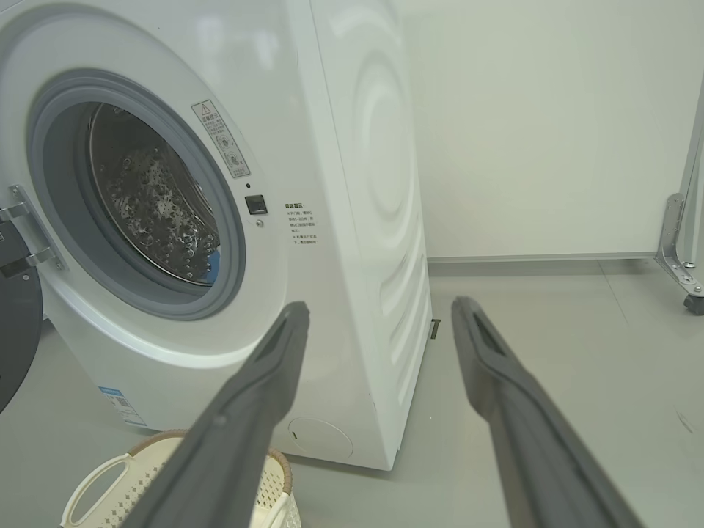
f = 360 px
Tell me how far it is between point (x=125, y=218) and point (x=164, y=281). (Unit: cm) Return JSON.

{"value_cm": 12.9}

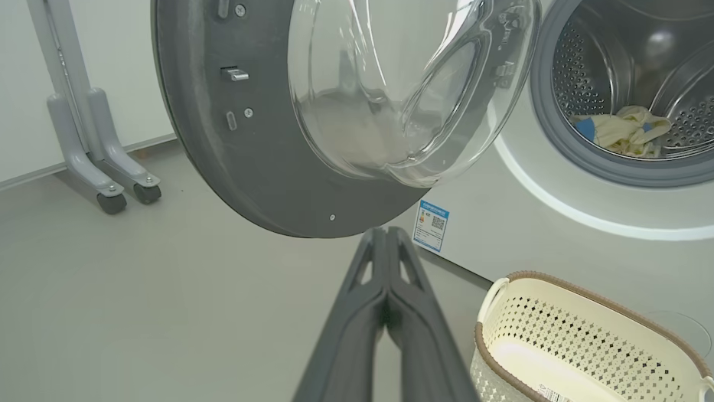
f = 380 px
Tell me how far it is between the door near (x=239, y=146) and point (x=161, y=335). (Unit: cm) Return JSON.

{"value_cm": 48.0}

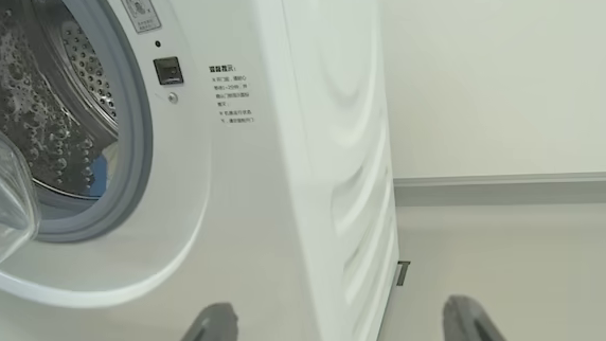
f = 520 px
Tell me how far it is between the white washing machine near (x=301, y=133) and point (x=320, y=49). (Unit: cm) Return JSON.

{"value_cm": 9.4}

